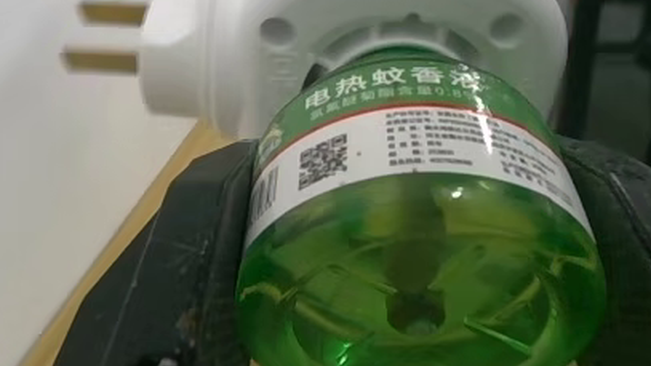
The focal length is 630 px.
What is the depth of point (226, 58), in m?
0.104
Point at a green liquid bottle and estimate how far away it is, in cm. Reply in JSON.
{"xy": [421, 275], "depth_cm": 6.9}
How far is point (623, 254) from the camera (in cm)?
6.9
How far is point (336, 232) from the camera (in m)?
0.064
